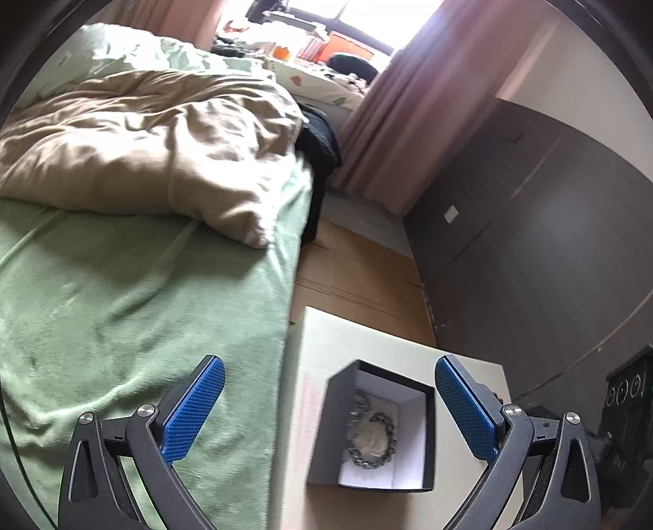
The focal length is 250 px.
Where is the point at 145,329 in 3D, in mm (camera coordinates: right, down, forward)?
(-174, 44, 191)

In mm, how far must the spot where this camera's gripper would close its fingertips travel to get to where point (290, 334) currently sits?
177

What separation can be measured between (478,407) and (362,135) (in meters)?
1.456

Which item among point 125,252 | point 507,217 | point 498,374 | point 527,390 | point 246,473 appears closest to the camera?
point 246,473

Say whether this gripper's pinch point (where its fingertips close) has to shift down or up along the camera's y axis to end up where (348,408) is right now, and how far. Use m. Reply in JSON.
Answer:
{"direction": "down", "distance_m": 0.065}

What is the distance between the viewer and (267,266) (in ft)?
1.049

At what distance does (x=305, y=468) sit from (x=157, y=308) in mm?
209

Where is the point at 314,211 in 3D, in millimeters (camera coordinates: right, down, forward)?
(-53, -265, 903)

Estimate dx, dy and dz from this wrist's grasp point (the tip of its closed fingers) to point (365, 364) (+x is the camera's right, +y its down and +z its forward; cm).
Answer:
(3.4, 3.9, 8.9)

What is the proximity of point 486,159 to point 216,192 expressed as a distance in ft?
4.528

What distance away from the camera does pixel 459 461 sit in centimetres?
24.6

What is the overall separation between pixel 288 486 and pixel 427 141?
1.606m

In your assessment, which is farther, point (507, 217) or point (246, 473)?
point (507, 217)

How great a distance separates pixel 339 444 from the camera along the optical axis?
0.538ft

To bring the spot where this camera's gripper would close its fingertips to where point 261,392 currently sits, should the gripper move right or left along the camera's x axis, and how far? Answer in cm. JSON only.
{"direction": "left", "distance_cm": 6.2}

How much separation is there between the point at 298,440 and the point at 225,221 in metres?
0.254

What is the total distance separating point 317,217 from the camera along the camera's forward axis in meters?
0.988

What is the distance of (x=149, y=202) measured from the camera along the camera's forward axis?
241 mm

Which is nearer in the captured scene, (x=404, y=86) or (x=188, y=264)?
(x=188, y=264)

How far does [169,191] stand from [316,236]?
0.950 meters

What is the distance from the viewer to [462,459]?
0.819 feet

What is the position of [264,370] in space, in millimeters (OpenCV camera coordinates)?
(-63, 85, 231)

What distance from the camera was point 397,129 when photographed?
1217mm

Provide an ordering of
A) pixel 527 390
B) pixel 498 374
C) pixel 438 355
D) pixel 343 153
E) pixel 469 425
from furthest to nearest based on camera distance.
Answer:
pixel 343 153
pixel 527 390
pixel 498 374
pixel 438 355
pixel 469 425

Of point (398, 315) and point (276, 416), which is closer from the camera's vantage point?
point (276, 416)

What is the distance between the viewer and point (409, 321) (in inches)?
42.64

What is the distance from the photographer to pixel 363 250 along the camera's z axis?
4.163 ft
